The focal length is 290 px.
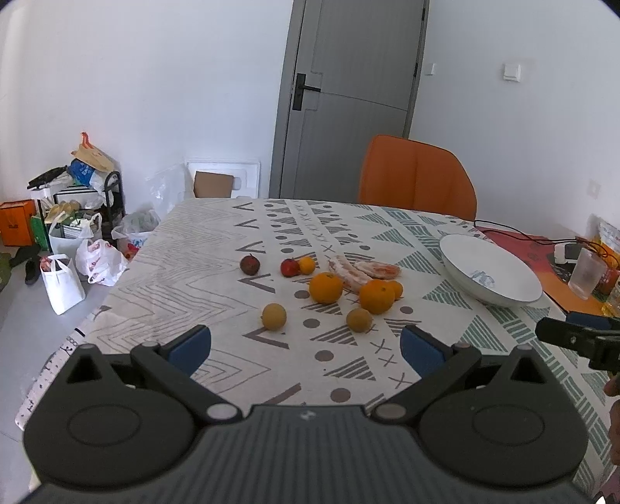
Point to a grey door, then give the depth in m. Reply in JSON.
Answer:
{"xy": [349, 97], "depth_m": 1.557}

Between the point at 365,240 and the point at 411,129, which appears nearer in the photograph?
the point at 365,240

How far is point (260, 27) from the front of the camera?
1.243m

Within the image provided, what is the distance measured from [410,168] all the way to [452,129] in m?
0.715

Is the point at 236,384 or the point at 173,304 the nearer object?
the point at 236,384

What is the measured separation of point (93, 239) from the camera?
1.232 metres

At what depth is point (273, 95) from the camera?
148.4cm

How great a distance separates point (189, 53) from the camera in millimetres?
1244

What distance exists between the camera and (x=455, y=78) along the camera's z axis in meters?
1.196

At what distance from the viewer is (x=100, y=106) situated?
1249 mm

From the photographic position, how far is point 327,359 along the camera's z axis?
0.260 m

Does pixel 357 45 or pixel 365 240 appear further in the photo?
pixel 357 45

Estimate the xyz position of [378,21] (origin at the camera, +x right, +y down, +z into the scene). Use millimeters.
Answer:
(445, -1483, 1305)

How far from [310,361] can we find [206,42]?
1754 millimetres

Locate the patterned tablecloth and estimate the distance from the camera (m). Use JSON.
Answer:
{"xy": [202, 248], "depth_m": 0.398}

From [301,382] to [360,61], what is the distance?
71.52 inches

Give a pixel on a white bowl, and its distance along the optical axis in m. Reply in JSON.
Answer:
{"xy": [457, 252], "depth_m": 0.465}

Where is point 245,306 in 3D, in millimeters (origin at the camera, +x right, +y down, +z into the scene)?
(-68, 51, 307)

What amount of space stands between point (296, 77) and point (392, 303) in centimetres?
158.7

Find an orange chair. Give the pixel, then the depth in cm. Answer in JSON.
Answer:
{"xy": [417, 176], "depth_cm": 91.8}

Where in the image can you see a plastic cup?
(586,272)

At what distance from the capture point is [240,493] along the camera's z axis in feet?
0.117
